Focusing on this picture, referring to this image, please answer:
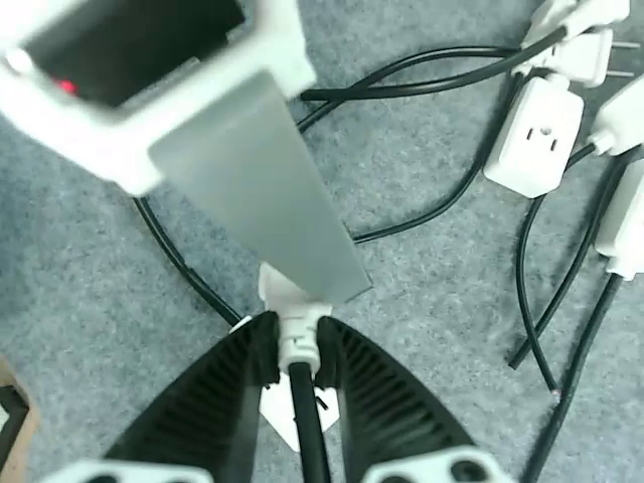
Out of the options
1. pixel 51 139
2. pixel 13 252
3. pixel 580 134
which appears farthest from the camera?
pixel 580 134

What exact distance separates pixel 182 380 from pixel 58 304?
0.133 meters

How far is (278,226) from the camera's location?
0.094m

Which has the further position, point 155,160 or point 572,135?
point 572,135

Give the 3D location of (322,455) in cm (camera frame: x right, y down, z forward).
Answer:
(-0.2, 4.5, 9.7)

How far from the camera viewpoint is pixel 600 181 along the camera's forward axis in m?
0.223

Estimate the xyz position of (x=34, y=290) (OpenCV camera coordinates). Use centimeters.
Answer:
(-12.9, 2.1, 19.7)

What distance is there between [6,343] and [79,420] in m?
0.045

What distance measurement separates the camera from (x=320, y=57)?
21.9 cm

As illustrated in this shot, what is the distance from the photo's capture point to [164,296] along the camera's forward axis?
20.0 centimetres

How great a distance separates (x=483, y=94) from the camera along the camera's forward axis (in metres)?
0.223

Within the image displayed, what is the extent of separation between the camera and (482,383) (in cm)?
20.6

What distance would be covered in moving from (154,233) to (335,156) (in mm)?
89

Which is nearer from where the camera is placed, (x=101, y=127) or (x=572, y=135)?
(x=101, y=127)

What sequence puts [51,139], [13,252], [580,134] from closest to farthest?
[51,139] < [13,252] < [580,134]

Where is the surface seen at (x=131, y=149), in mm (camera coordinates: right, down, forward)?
(-32, -15, 72)

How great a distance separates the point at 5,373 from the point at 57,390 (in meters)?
0.024

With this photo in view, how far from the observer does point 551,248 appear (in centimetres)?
21.6

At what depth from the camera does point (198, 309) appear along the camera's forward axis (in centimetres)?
20.1

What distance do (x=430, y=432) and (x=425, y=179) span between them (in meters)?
0.148

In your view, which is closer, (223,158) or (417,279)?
(223,158)

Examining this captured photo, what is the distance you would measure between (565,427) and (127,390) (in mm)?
194

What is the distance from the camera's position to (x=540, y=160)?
20.1 cm
